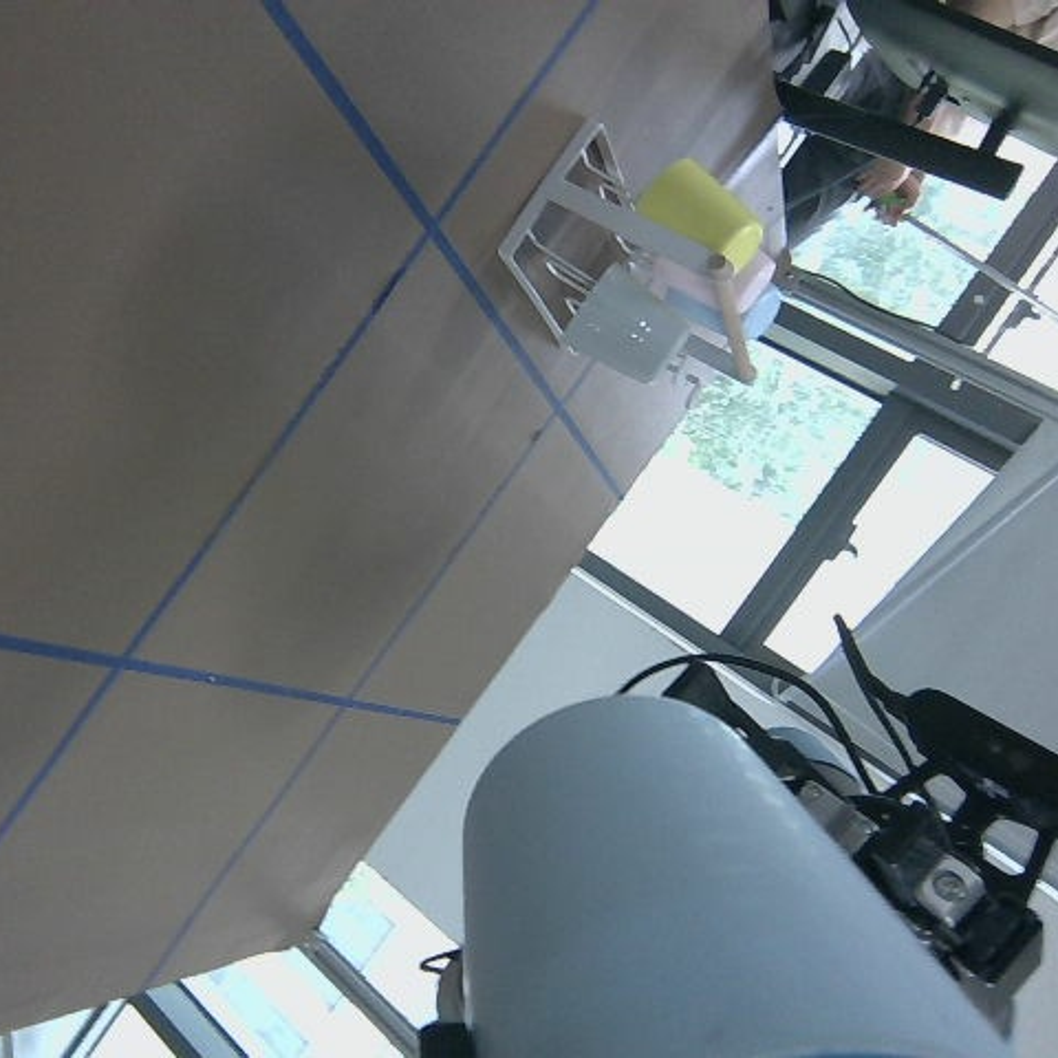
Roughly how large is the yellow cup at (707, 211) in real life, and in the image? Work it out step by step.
Real span: about 9.7 cm
Edges: (654, 180), (760, 243)
Apparent span = sqrt((760 - 654)^2 + (243 - 180)^2) = 123 px
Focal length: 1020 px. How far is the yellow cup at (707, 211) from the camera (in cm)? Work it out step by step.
Depth = focal length * real span / apparent span = 1020 * 9.7 / 123 = 80.4 cm
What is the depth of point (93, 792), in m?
0.824
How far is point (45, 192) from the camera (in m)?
0.496
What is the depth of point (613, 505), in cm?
145.0
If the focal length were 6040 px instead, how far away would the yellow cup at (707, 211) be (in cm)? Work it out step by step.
Depth = focal length * real span / apparent span = 6040 * 9.7 / 123 = 476.3 cm
